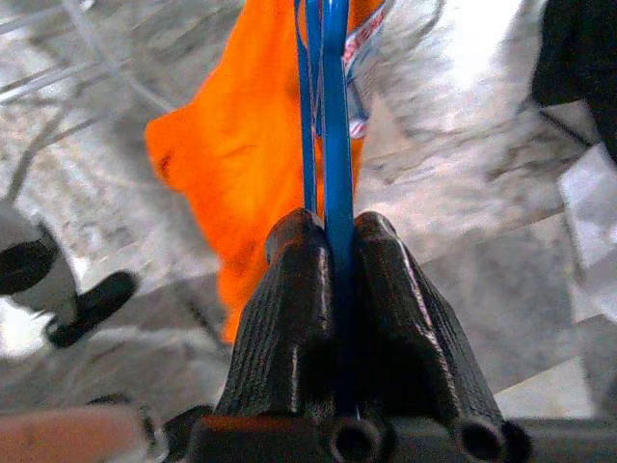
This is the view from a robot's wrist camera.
[request] The surface at column 21, row 244 is how far from the camera in m?
[reply] Estimated at 0.419 m.
[request] Guess how far the surface at column 472, row 211 is from the lens. Use m.
[reply] The depth is 0.918 m.
[request] Please give distance of the surface at column 44, row 231 from the surface at column 472, row 211. Use m.
[reply] It's about 0.835 m.
[request] If I'm looking through this camera, how far away is the surface at column 482, row 205 in m?
[reply] Depth: 0.925 m.
[request] The surface at column 602, row 161 is it farther from camera than the surface at column 44, row 231?
[reply] Yes
